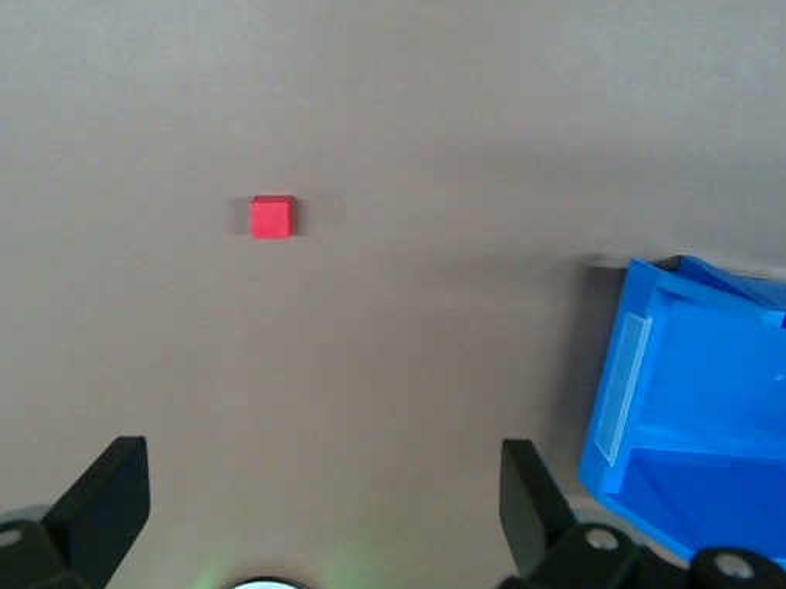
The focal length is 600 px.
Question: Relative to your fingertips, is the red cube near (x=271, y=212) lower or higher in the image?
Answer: higher

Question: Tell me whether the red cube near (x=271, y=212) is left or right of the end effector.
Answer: left

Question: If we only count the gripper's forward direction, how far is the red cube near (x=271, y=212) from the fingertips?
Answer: 38.8cm

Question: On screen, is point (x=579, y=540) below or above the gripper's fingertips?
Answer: below

